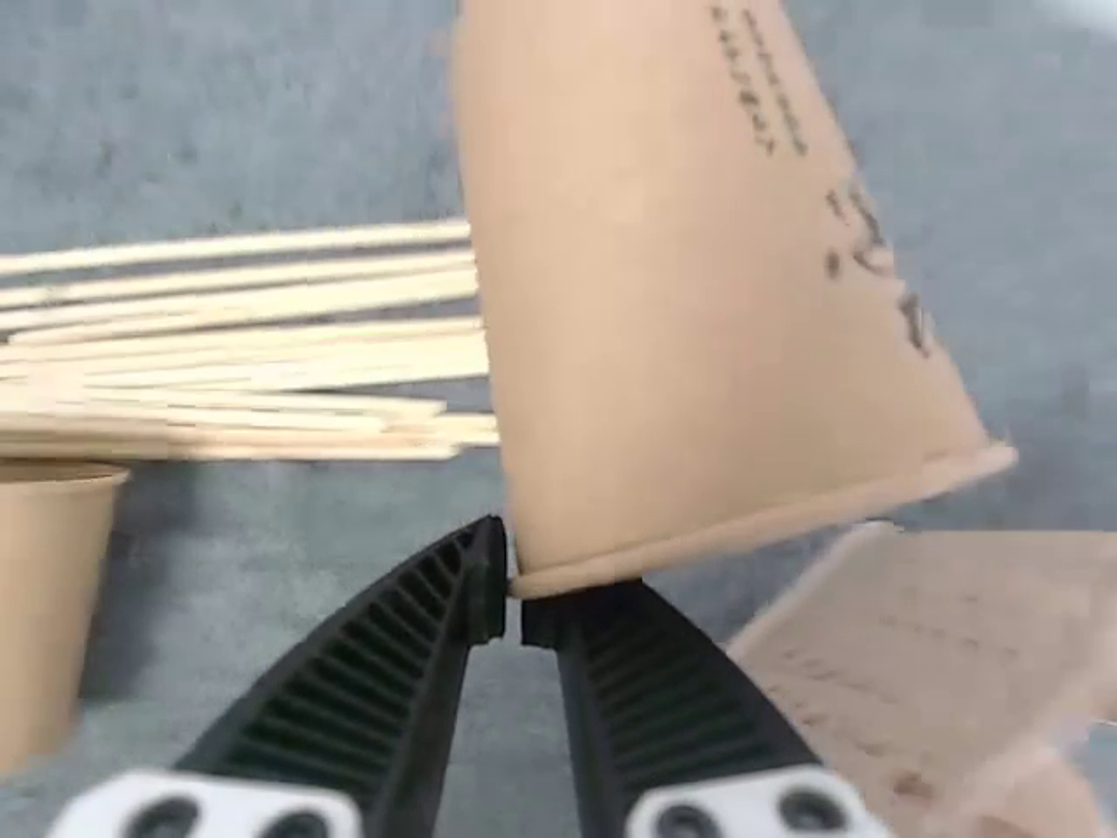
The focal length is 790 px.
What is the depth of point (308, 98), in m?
0.320
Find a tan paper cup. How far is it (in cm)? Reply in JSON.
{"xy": [56, 505], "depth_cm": 23.0}
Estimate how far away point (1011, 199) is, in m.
0.379
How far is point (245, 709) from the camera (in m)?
0.087
